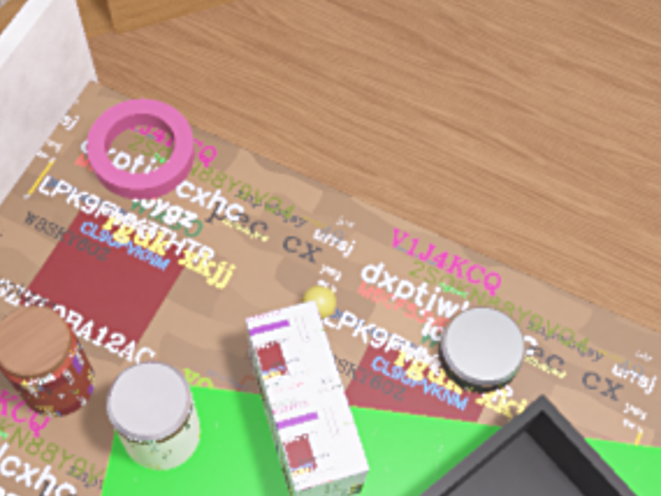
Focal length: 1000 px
From the lens, point <388, 186> is about 188 centimetres away.
The distance from the camera to point <349, 316> comes out to 103 centimetres.
The distance of point <388, 186> from point <110, 140> is about 85 centimetres.
The segment joining point <349, 316> and point <576, 490> has a length of 28 centimetres.
From the viewpoint of this photo, point <330, 314> is 101 centimetres away.
Of point <110, 140> and point <576, 490>, the camera is closer to point <576, 490>.
Between point <553, 416> and point <555, 263>, the one that comes first in depth is point <553, 416>.
Measured point to point, point <555, 263> and point <553, 416> are 94 centimetres apart.
